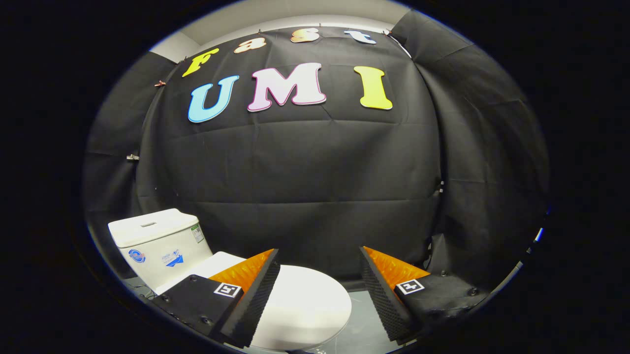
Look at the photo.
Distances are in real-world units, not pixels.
distance from the point at (398,209) to the point at (267,192) - 59.4 cm
dist the point at (396,169) to the point at (339,214) - 34.0 cm
estimated depth of the point at (339,214) - 67.6 cm
